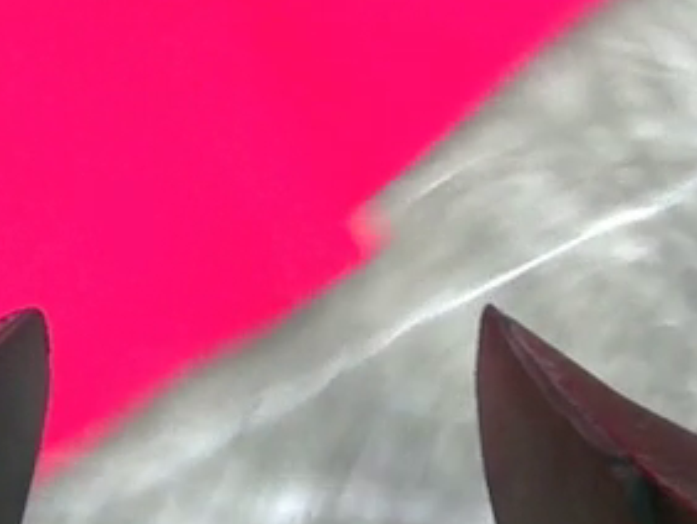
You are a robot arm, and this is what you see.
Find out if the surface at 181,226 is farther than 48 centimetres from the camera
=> No.
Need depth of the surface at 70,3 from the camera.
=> It's 21.9 centimetres away.
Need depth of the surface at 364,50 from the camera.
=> Its depth is about 23.7 centimetres.
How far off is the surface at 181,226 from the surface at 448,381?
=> Estimated: 8.5 centimetres.
